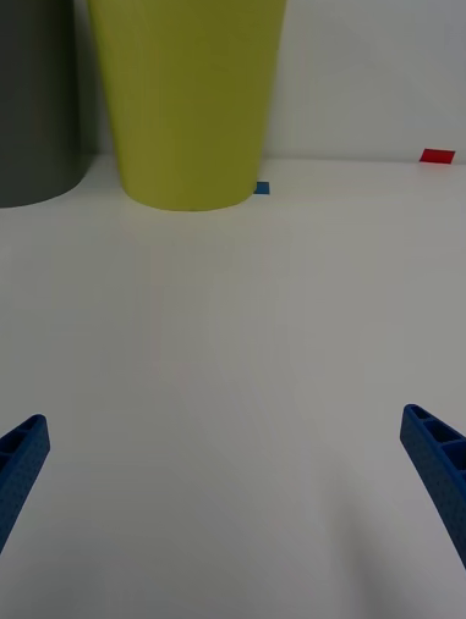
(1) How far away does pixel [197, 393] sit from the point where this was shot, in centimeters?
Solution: 30.0 centimeters, roughly.
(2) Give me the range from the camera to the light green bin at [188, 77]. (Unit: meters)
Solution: 0.422 meters, roughly.
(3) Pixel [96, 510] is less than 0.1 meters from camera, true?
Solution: No.
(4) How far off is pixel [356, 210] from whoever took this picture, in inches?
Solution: Maybe 20.3 inches.
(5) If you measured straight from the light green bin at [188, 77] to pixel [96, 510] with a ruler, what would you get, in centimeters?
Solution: I'd say 36.1 centimeters.
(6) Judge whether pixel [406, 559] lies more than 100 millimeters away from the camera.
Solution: Yes.
